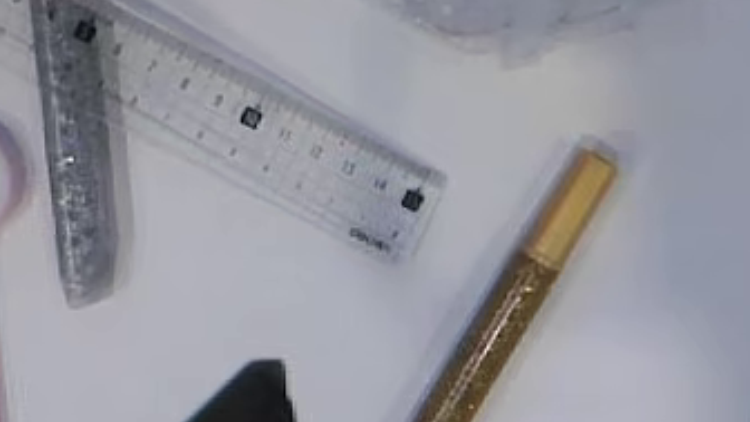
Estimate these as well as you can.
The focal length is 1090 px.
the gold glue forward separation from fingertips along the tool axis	149 millimeters
